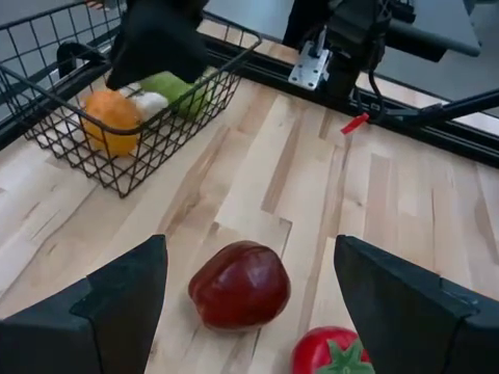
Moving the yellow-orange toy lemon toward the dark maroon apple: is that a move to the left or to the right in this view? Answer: right
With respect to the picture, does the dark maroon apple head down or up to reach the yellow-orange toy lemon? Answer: up
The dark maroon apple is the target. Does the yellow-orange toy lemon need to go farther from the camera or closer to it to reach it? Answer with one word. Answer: closer
